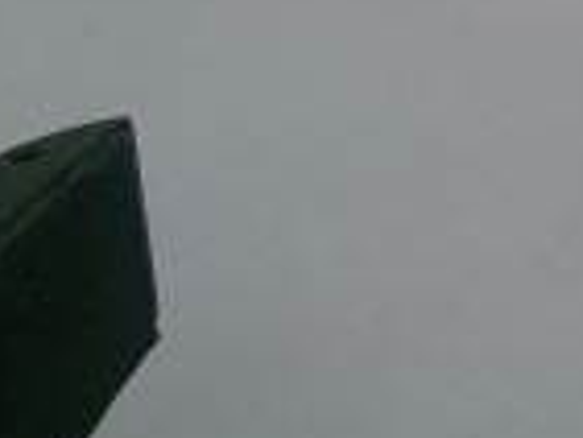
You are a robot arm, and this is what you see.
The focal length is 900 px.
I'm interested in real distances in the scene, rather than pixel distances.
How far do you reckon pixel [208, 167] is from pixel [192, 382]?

About 5.7 centimeters.

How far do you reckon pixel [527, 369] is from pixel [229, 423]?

About 5.5 centimeters.

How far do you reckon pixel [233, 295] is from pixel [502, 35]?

About 12.5 centimeters.

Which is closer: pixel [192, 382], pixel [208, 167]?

Pixel [192, 382].

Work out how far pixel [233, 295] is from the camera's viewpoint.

About 18.1 centimeters.

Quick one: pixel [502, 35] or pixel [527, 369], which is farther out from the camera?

Pixel [502, 35].

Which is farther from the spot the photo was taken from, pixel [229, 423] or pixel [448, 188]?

Pixel [448, 188].

